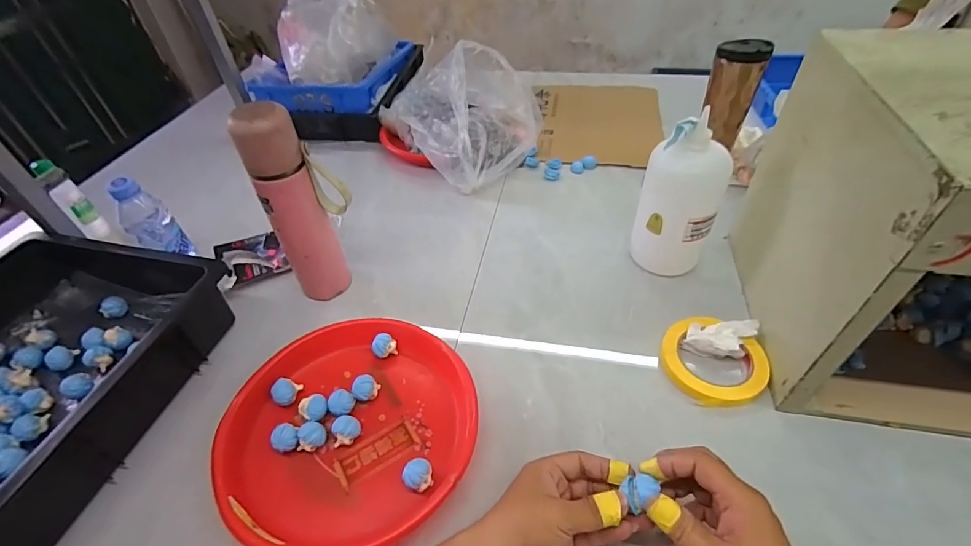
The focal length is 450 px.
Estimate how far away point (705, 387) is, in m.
0.502
